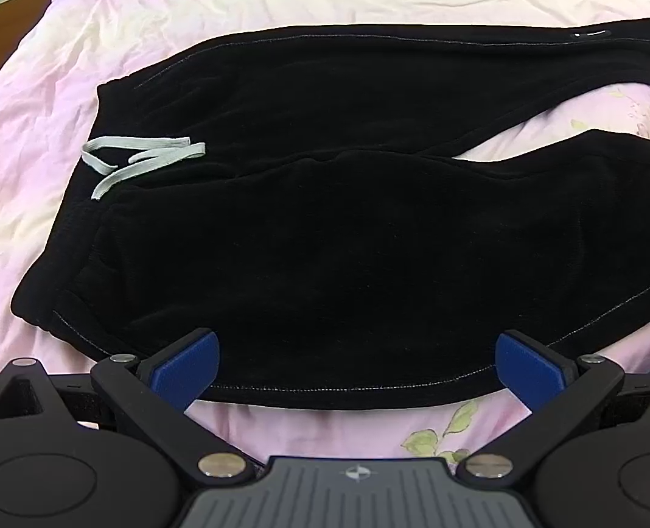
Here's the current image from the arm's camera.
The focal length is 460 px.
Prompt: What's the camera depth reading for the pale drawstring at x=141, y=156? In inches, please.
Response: 19.7

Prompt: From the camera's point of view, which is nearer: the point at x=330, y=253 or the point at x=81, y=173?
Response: point at x=330, y=253

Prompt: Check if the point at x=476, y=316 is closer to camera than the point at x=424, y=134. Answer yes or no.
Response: yes

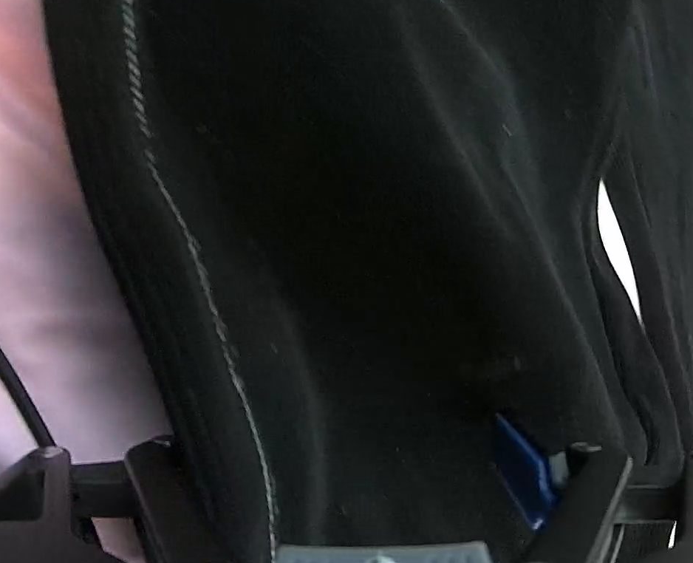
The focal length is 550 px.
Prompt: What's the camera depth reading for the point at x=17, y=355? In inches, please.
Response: 4.1

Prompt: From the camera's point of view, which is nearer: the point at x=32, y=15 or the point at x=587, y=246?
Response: point at x=32, y=15

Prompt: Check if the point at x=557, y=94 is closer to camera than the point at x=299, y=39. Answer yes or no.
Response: no

